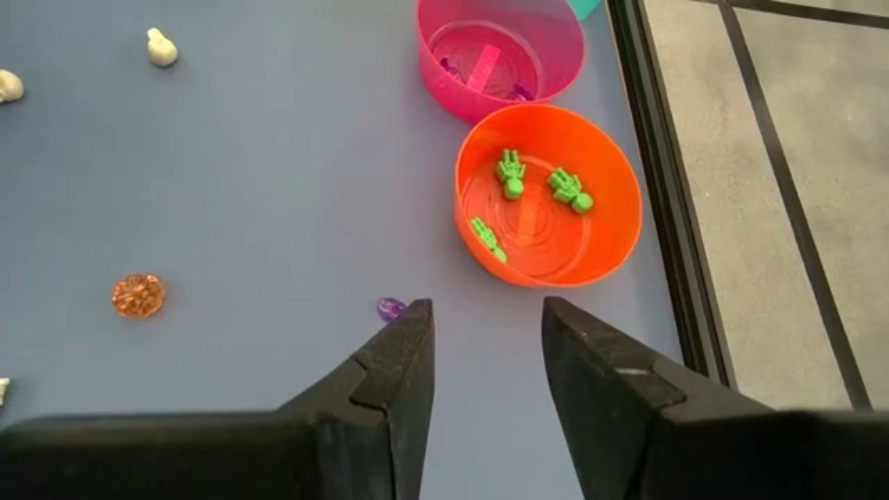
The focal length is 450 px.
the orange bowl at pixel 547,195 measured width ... 11.5 cm
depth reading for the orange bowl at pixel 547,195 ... 31.3 cm
